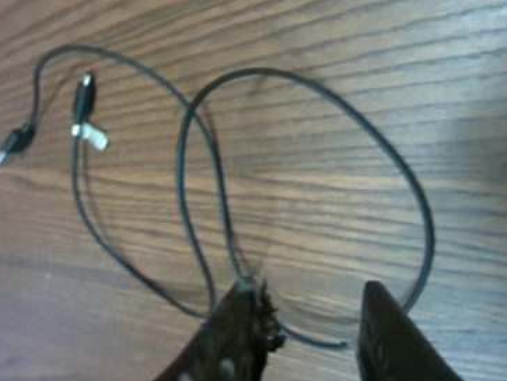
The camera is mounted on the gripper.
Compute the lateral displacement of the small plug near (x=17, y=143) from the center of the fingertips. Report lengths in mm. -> 213 mm left.
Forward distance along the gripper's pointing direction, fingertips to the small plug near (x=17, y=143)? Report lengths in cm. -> 21.2 cm.
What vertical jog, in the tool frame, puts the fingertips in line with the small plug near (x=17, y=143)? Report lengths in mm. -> 65 mm down.
